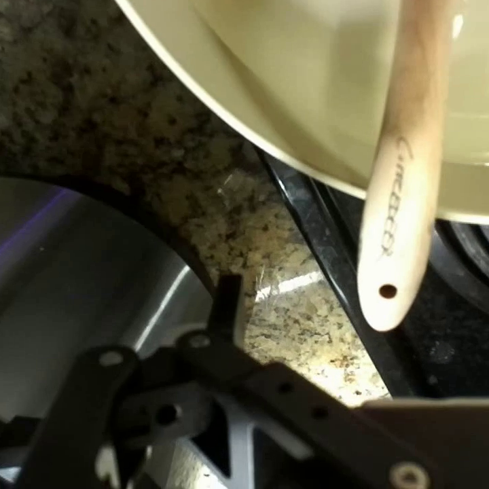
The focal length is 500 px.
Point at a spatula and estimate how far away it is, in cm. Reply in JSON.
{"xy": [401, 204], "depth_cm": 14.9}
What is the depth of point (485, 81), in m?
0.188
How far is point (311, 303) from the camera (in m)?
0.350
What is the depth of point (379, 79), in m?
0.192
